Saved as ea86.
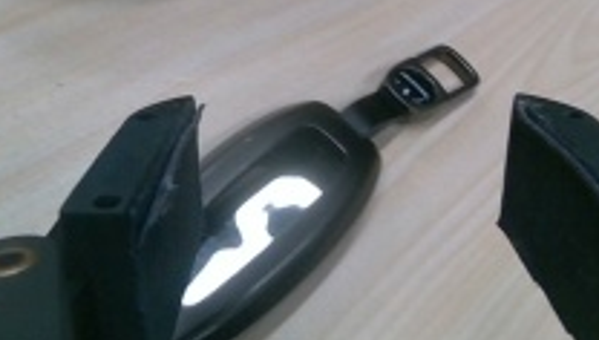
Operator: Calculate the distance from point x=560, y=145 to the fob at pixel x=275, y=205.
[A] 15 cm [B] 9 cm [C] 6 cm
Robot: [B]
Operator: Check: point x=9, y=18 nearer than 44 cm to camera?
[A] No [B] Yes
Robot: [B]
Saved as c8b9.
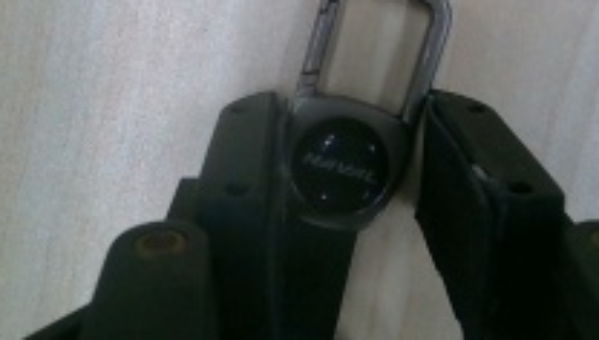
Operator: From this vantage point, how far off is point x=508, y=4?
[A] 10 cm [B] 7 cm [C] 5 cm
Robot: [A]
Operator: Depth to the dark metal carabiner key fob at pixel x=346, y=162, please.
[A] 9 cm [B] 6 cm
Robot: [A]
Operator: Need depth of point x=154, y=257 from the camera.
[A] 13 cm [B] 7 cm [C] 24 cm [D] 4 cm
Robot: [B]
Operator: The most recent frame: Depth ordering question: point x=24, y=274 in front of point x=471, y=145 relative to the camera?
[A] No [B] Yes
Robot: [A]
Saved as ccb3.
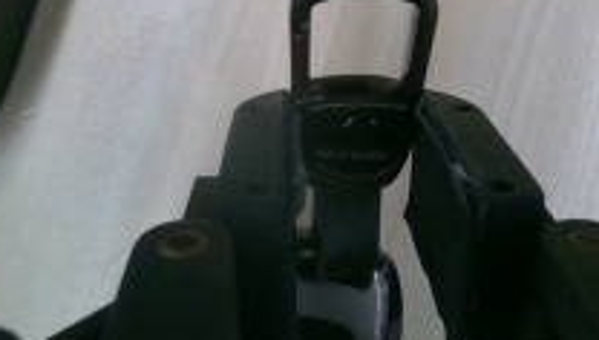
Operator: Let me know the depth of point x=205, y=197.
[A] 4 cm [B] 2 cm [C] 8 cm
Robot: [C]
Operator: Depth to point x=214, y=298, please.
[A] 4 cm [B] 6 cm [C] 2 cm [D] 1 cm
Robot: [B]
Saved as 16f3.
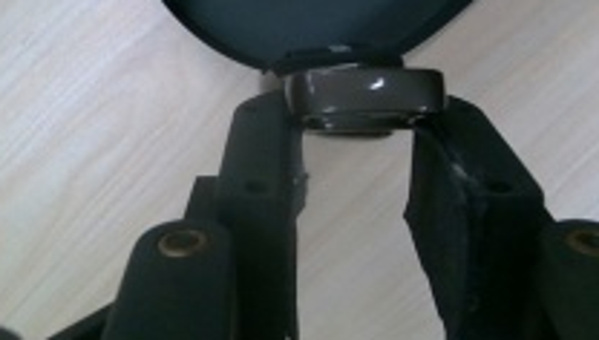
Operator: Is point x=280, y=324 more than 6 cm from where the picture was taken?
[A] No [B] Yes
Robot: [B]
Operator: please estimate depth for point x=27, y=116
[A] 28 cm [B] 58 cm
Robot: [A]
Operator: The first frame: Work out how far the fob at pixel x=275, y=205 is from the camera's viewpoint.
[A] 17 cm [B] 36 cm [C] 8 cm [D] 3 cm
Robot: [A]
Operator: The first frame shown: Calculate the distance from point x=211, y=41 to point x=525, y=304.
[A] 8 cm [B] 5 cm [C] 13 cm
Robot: [C]
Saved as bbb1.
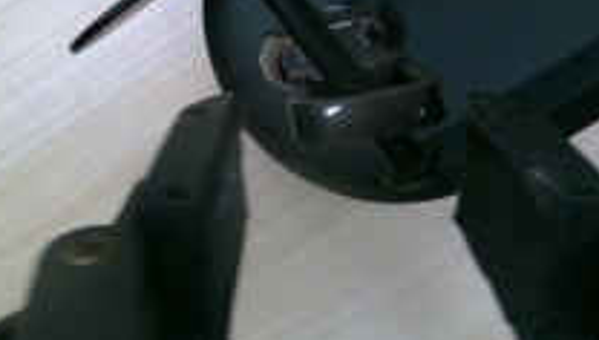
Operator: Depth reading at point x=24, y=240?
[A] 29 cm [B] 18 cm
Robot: [A]
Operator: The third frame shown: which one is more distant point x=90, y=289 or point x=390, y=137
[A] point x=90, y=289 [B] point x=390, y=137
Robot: [A]
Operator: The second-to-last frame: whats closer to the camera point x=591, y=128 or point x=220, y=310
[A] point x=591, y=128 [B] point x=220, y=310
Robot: [B]
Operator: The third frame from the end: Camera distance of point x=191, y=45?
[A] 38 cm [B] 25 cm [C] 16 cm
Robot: [C]
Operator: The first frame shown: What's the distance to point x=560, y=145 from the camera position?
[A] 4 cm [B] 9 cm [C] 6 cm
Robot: [B]
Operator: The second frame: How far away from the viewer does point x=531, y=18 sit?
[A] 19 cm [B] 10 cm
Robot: [B]
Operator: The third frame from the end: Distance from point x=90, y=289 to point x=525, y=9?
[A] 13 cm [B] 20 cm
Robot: [A]
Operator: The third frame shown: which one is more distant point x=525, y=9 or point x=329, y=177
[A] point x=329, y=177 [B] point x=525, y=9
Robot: [B]
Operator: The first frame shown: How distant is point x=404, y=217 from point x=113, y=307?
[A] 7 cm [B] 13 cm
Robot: [B]
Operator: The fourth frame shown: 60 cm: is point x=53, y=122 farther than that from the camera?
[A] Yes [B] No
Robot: [B]
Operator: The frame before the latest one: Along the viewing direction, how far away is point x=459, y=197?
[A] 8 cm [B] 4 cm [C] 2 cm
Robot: [A]
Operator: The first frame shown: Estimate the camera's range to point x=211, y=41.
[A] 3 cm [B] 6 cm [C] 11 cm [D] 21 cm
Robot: [D]
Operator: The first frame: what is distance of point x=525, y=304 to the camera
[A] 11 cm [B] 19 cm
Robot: [B]
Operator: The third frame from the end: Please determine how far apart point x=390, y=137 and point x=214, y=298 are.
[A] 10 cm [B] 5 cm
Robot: [B]
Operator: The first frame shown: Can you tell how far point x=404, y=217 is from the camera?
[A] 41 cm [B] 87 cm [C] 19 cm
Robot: [C]
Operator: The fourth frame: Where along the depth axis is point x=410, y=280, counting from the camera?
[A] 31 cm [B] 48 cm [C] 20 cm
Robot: [A]
